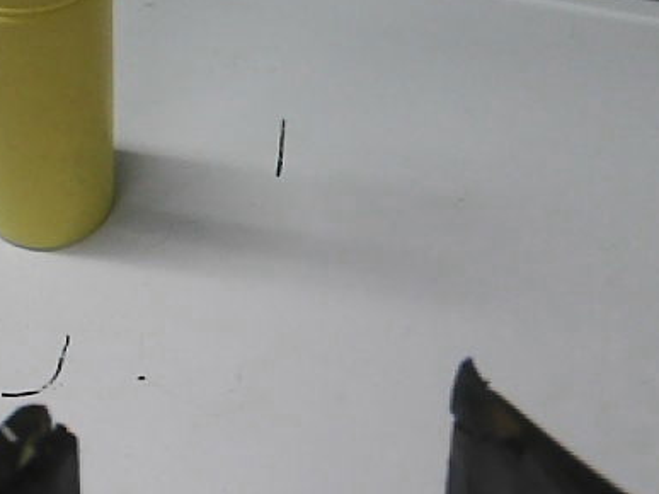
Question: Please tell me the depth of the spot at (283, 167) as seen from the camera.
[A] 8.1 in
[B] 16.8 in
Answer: B

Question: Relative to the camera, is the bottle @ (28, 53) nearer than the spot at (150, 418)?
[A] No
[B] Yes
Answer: B

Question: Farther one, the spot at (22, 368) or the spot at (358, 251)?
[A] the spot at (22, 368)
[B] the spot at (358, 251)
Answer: B

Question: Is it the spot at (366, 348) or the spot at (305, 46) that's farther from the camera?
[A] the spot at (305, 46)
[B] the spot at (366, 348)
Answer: A

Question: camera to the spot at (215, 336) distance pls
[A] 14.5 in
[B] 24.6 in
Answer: A

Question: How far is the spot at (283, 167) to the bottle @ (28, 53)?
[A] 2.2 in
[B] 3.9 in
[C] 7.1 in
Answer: C

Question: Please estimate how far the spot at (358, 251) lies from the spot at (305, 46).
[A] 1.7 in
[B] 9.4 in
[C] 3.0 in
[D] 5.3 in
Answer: D

